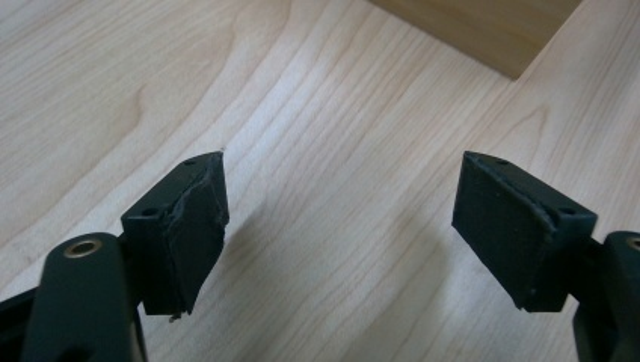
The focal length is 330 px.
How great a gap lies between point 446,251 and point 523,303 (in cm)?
3.6

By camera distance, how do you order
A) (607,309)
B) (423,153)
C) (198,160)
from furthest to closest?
(423,153), (198,160), (607,309)

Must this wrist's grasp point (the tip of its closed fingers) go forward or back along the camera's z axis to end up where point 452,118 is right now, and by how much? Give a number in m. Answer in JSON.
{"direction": "forward", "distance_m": 0.019}

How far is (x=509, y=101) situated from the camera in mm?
135

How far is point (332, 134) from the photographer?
0.13 metres

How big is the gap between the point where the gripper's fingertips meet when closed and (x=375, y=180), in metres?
0.01

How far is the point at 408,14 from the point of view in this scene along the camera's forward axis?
148mm

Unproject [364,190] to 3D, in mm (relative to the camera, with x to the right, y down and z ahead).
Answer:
(16, 3, 116)

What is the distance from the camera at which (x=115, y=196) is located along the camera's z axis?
113 millimetres

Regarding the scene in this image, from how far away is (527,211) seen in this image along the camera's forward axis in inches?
2.76

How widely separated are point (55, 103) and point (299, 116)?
0.10 m

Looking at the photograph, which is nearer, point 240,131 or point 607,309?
point 607,309

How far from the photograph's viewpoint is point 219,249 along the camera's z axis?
4.08 inches

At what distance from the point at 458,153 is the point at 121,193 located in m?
0.12

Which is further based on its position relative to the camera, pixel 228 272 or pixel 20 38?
pixel 20 38

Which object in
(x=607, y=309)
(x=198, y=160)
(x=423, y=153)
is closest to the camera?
(x=607, y=309)

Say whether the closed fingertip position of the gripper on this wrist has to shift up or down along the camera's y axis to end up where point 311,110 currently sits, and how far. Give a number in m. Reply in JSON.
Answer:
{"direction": "up", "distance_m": 0.030}

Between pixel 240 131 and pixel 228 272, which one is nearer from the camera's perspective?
pixel 228 272

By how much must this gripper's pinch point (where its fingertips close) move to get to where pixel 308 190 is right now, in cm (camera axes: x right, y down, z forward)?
(-1.4, 0.1, 0.4)

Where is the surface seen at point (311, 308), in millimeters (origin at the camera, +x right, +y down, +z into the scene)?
(-3, 39, 100)

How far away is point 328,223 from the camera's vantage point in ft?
0.36

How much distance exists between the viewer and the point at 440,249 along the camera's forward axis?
0.11 m

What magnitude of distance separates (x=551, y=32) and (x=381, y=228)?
94mm

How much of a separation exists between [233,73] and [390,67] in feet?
0.22

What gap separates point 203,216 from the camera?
8.1 centimetres

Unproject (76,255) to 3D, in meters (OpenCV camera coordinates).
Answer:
(-0.047, 0.014, 0.062)

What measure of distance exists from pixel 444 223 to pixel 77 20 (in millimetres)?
180
